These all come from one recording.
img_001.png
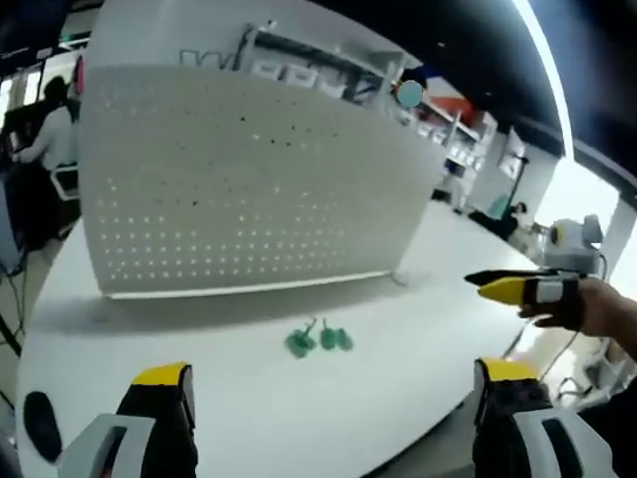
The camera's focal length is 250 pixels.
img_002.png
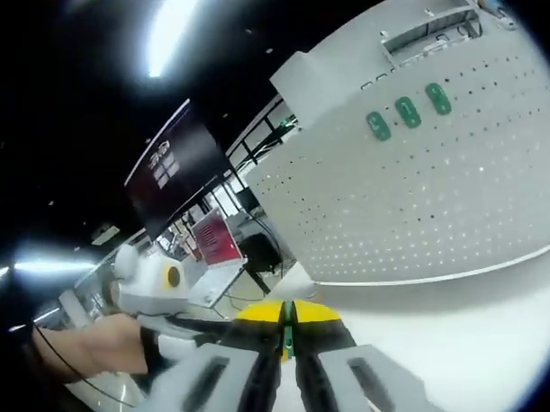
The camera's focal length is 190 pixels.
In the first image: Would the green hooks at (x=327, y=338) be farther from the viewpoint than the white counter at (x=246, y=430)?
yep
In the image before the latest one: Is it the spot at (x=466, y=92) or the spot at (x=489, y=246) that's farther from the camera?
the spot at (x=466, y=92)
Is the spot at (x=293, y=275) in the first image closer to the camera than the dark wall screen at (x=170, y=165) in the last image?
yep
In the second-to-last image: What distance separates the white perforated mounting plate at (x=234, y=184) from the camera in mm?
353 mm
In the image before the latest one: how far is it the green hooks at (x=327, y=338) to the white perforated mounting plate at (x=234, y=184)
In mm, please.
298 mm
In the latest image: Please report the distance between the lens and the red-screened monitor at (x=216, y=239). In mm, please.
817 mm
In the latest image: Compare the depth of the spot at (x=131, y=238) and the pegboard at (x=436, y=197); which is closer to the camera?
the pegboard at (x=436, y=197)
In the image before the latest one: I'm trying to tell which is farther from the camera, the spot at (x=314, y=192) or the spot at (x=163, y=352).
the spot at (x=314, y=192)
